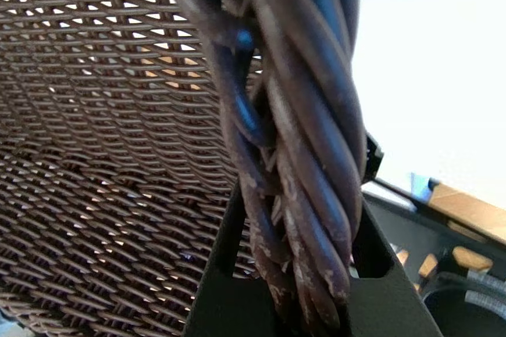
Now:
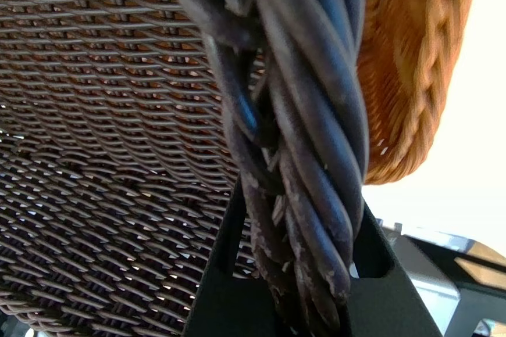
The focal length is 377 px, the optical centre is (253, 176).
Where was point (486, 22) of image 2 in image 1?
out of view
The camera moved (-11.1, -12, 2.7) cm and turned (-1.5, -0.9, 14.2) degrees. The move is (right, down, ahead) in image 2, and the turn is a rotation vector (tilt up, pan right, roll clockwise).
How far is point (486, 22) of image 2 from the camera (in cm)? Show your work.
Match in image 1: out of view, so can't triangulate
Depth by eye ≈ 21.0 cm
